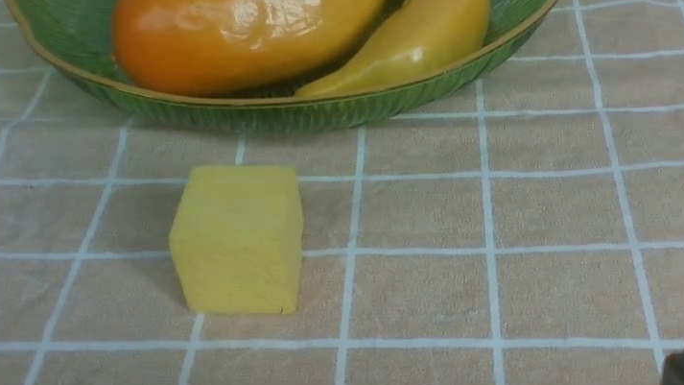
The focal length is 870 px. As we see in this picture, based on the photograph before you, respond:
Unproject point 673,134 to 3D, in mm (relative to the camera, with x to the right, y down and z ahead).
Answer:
(128, -22, 332)

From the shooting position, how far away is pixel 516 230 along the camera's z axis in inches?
11.92

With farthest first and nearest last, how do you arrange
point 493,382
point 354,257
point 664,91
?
point 664,91 > point 354,257 > point 493,382

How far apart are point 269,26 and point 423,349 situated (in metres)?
0.132

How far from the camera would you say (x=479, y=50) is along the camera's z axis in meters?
0.338

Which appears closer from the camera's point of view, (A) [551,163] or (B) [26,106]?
(A) [551,163]

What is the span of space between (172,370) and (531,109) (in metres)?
0.177

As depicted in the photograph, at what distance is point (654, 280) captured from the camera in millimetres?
280

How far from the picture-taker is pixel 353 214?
0.317m

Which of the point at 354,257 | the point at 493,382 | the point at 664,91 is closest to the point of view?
the point at 493,382

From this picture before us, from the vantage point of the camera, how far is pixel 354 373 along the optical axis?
265 mm

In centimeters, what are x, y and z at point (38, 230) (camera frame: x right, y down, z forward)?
(-11.2, 1.4, 32.6)

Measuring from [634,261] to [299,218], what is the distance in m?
0.113

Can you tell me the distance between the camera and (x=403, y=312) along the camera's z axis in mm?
281

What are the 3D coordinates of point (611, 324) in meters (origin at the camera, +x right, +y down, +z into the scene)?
(0.084, 0.041, 0.269)

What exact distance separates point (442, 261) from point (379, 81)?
70 millimetres

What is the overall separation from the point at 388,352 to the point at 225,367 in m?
0.051

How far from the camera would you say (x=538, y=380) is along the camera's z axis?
10.09 inches

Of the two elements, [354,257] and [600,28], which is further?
[600,28]

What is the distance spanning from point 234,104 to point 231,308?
74mm

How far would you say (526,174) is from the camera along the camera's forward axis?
1.062 ft

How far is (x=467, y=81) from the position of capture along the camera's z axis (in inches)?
13.24

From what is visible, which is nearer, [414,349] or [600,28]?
[414,349]
